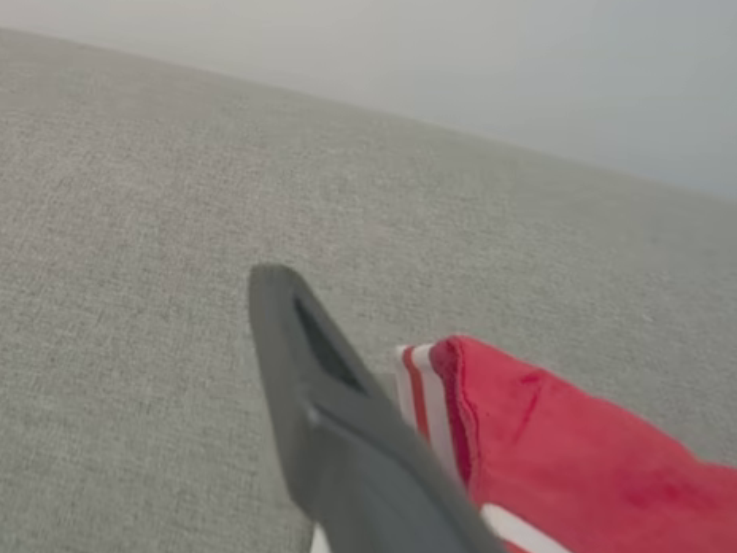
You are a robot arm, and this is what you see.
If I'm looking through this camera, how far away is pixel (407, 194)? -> Approximately 0.395 meters.
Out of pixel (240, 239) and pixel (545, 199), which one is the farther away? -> Pixel (545, 199) is further.
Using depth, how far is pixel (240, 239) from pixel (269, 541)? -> Close to 0.131 meters.
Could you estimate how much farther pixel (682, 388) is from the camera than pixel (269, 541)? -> About 0.106 meters.
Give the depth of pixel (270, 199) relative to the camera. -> Pixel (270, 199) sits about 0.358 meters away.
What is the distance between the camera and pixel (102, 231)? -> Roughly 0.306 meters from the viewpoint.
